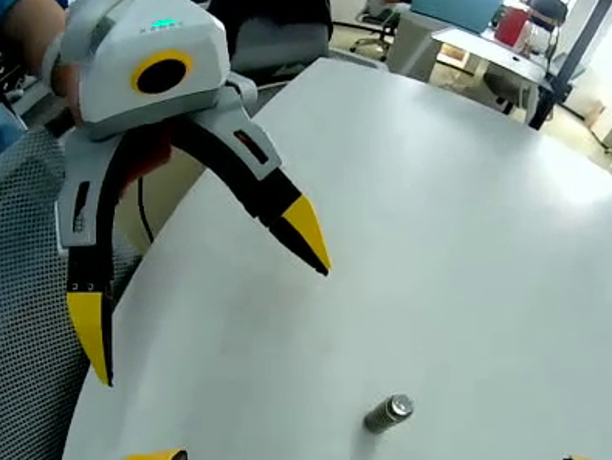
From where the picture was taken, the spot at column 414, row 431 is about 183 mm away.
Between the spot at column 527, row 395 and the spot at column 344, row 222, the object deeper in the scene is the spot at column 344, row 222.
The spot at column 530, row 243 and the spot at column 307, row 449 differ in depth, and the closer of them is the spot at column 307, row 449.
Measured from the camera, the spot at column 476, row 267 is 287 mm away.
